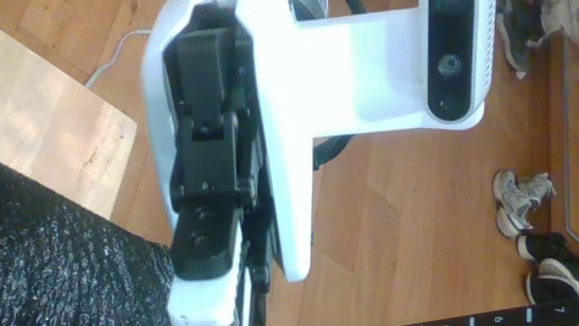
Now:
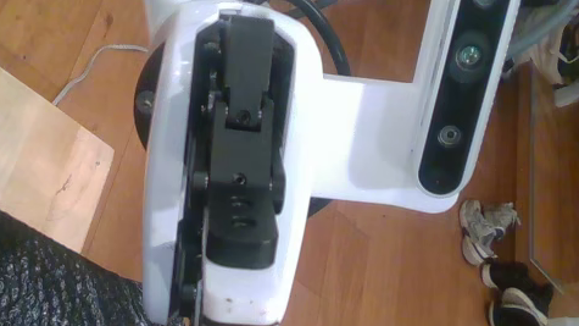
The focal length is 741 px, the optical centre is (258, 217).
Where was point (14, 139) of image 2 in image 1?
[41, 115]
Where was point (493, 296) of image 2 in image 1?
[529, 267]
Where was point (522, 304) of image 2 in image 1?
[559, 274]
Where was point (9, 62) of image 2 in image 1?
[39, 51]
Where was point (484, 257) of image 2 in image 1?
[519, 228]
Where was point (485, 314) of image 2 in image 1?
[522, 285]
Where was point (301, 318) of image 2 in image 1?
[334, 293]
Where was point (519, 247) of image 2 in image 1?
[555, 217]
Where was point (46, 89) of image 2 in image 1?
[77, 75]
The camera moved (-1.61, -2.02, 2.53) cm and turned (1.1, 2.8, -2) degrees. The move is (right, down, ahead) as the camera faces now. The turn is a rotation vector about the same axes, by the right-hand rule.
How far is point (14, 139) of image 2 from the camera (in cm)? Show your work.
In image 1: (41, 115)
Lens distortion: small
Corrected for the turn = (41, 115) rotated by (-1.1, -2.8, 2) degrees = (5, 120)
Disparity in y = 120 - 139 = -19 px
Pixels from centre = 120 - 217 = -97 px
Depth = (focal length · move down - pixels from centre · move ahead) / disparity = (741 · (-2.02) - (-97) · 2.53) / (-19) = (-1496.82 - (-245.41)) / (-19) = -1251.41 / (-19) = 65.9 cm
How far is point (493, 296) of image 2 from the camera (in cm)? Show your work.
In image 1: (529, 267)
Lens distortion: small
Corrected for the turn = (529, 267) rotated by (-1.1, -2.8, 2) degrees = (487, 289)
Disparity in y = 289 - 296 = -7 px, too small to triangulate
Depth ≈ 302.2 cm
